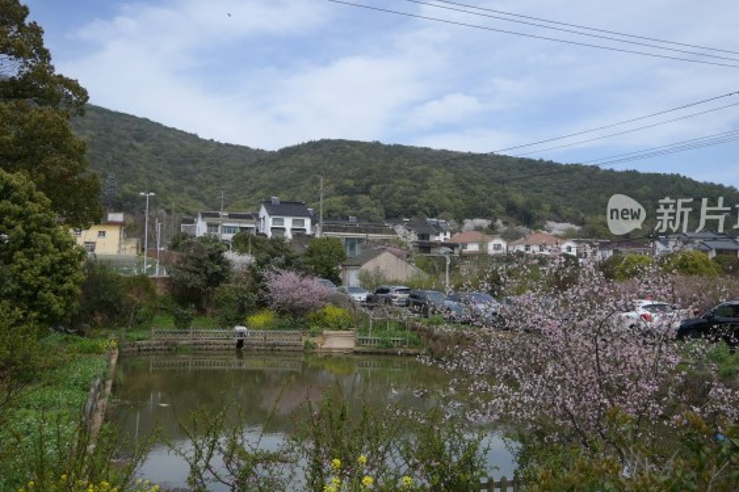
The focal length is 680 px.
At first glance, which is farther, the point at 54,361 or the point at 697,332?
the point at 697,332

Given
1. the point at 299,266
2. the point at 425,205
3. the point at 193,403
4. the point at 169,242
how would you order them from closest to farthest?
1. the point at 193,403
2. the point at 299,266
3. the point at 169,242
4. the point at 425,205

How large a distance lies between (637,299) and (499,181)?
201 ft

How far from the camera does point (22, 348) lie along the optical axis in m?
10.9

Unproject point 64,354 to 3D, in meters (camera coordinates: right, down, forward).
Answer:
(-6.50, 2.32, 14.71)

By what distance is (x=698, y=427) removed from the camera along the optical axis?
10.4 feet

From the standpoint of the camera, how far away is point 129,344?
23.4 metres

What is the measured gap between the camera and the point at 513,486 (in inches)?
282

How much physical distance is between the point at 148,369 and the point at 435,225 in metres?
54.3

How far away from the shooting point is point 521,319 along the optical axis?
9288 millimetres

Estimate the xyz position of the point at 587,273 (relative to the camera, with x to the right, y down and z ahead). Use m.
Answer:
(2.95, 0.37, 9.25)

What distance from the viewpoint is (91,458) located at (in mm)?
5685

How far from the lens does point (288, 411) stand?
50.0 feet

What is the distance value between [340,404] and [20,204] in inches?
525

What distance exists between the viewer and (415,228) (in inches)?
2804

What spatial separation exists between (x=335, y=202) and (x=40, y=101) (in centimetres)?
5334

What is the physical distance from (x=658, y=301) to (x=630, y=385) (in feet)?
6.61

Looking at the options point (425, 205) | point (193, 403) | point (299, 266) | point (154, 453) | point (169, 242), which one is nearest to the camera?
point (154, 453)

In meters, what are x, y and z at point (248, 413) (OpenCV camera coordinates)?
(-2.57, 3.57, 14.73)

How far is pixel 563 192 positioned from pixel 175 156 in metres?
44.0

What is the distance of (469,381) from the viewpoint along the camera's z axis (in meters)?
13.5

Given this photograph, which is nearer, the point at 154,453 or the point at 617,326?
the point at 617,326

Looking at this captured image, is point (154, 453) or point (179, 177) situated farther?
point (179, 177)
